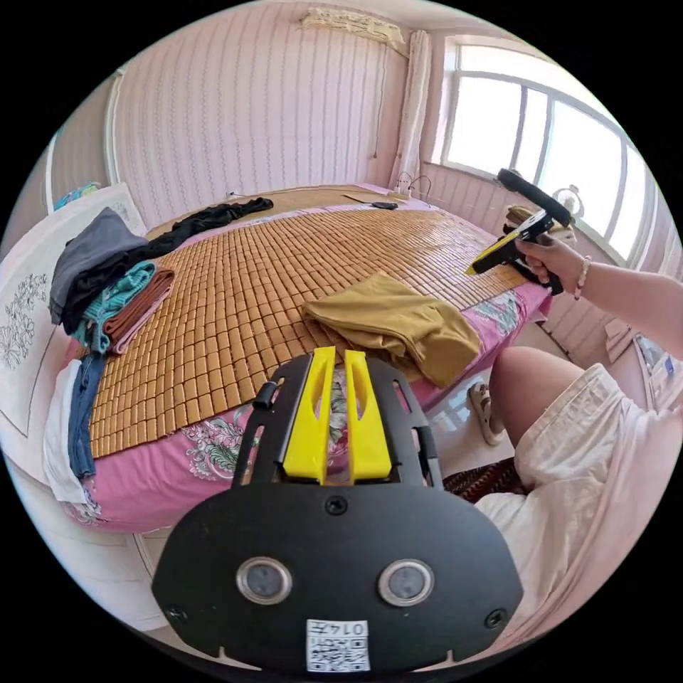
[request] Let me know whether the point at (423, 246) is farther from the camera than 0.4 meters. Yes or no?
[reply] yes
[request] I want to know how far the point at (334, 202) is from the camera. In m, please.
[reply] roughly 1.211 meters
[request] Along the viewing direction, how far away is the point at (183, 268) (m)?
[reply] roughly 0.610 meters
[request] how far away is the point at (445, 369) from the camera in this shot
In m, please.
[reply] roughly 0.362 meters
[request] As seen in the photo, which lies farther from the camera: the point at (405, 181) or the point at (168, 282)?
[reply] the point at (405, 181)
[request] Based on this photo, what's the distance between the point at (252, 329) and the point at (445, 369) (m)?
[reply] roughly 0.411 meters
